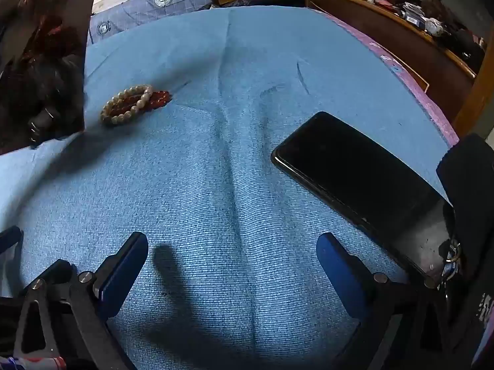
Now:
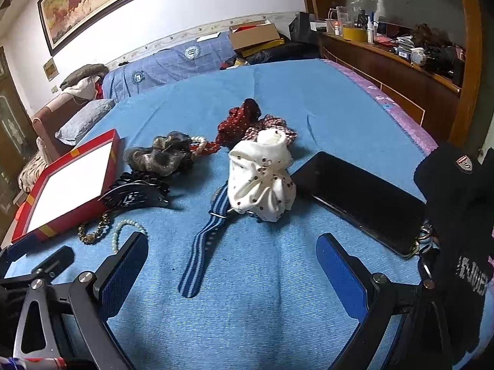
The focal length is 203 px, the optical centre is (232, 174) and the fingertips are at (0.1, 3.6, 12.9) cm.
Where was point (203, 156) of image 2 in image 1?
[146, 111]
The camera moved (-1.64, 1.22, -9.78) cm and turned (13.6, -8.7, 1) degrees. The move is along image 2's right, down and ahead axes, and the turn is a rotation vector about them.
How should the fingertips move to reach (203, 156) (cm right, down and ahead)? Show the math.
Match in image 1: (146, 111)
Lens distortion: too large to triangulate
Depth ≈ 32.0 cm
Right of the camera = (x - centre x) * depth / focal length = (203 - 232) * 32.0 / 203 = -4.6 cm
Down from the camera = (y - centre y) * depth / focal length = (156 - 174) * 32.0 / 203 = -2.8 cm
From the fingertips = (right, down, depth) - fingertips = (-4.6, -2.8, 32.0) - (0.1, 3.6, 12.9) = (-4.7, -6.4, 19.1) cm
Between the fingers? no
